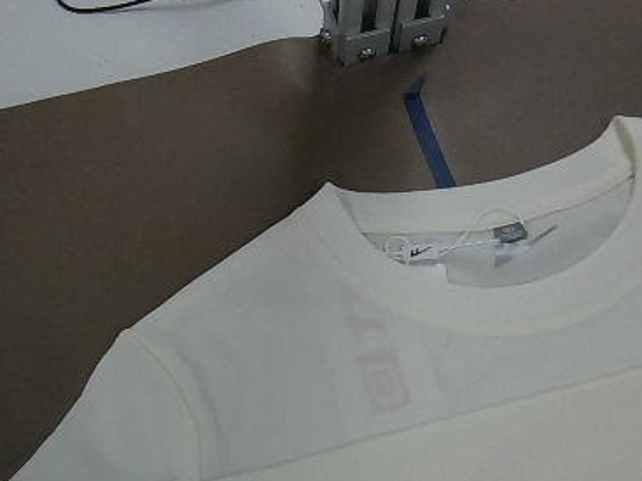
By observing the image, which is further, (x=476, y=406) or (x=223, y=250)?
(x=223, y=250)

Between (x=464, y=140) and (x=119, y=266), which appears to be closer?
(x=119, y=266)

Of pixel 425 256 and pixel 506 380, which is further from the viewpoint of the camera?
pixel 425 256

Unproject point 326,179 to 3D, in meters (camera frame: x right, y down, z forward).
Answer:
(0.003, -0.033, 0.442)

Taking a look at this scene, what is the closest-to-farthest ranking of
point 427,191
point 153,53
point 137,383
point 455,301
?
point 137,383, point 455,301, point 427,191, point 153,53

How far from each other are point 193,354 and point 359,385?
8.1 centimetres

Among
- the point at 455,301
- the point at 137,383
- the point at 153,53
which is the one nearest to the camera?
the point at 137,383

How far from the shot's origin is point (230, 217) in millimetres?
428

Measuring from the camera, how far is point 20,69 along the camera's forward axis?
610 mm

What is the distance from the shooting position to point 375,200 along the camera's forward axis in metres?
0.43

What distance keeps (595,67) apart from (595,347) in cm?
17.8

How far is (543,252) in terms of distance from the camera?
422 millimetres

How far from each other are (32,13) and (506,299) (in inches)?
17.81

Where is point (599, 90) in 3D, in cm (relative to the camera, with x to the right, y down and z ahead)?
(15.8, -8.6, 47.7)

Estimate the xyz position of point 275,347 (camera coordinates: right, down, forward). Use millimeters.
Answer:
(-22, 52, 391)

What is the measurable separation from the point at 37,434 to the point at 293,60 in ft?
0.84

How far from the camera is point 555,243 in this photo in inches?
16.72

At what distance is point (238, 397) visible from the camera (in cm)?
37.8

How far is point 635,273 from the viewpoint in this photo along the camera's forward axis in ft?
1.37

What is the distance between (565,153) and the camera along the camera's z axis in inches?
17.90

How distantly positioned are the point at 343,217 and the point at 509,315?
0.317 ft

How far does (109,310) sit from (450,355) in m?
0.17

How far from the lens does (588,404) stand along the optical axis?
382mm
